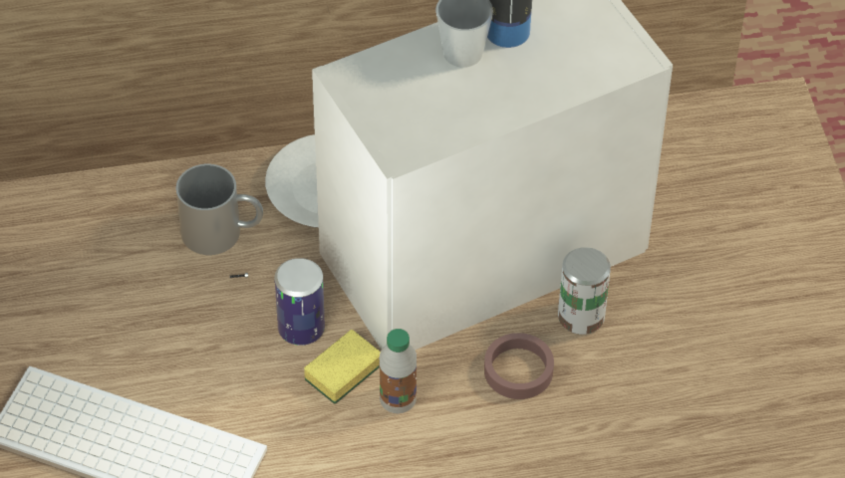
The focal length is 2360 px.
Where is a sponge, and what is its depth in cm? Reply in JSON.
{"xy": [343, 366], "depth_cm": 324.3}
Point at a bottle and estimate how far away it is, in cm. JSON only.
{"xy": [398, 372], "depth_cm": 315.5}
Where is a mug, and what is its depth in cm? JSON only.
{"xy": [211, 209], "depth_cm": 331.9}
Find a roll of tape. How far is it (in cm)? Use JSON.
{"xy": [513, 387], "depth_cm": 323.0}
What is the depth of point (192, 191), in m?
3.402
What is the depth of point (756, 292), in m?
3.366
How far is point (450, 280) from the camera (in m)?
3.214
